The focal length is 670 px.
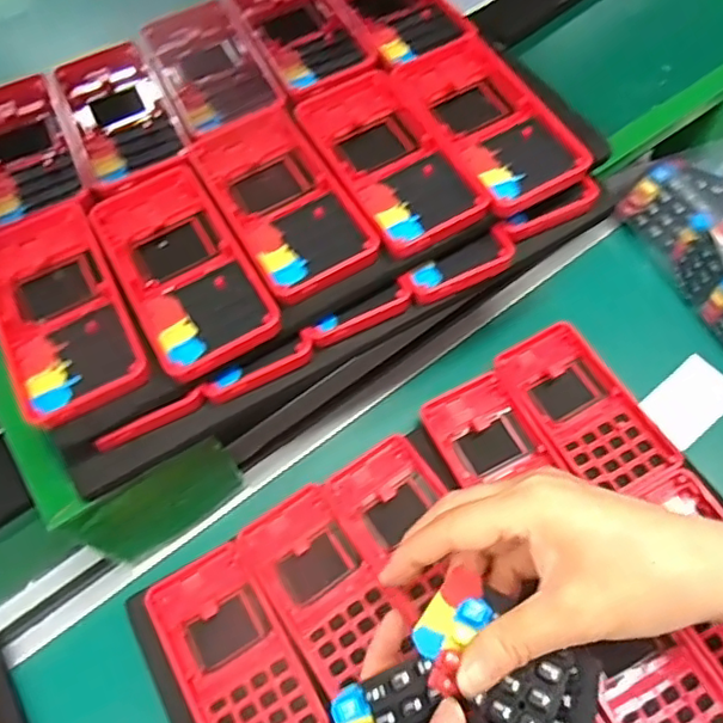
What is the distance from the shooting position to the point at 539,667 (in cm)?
29.2

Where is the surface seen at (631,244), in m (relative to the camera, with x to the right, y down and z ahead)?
(0.208, -0.090, 0.519)

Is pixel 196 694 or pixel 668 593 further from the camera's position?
pixel 196 694

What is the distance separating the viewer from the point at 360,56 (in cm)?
43.2

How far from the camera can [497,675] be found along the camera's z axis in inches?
10.89

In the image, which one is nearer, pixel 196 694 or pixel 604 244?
pixel 196 694

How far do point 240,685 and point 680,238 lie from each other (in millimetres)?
427

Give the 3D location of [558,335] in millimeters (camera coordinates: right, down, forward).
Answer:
(135, -18, 462)

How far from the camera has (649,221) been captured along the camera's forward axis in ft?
1.677

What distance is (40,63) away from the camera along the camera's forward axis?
66.9 cm

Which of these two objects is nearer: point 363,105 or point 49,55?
point 363,105

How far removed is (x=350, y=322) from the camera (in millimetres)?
360

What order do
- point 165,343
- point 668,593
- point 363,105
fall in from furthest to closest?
point 363,105 > point 165,343 > point 668,593

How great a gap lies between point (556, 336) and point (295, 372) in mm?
197

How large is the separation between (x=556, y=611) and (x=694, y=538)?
0.063 m

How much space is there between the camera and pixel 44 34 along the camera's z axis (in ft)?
2.164

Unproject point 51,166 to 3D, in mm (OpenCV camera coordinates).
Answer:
(-191, -120, 414)

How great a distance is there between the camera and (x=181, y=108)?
416mm

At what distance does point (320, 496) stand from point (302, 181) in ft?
0.629

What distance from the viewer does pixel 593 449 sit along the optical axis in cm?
43.1

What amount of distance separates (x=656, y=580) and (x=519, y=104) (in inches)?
10.72

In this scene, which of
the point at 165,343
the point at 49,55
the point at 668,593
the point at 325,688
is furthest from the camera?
the point at 49,55

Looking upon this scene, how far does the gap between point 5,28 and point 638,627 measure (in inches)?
28.50
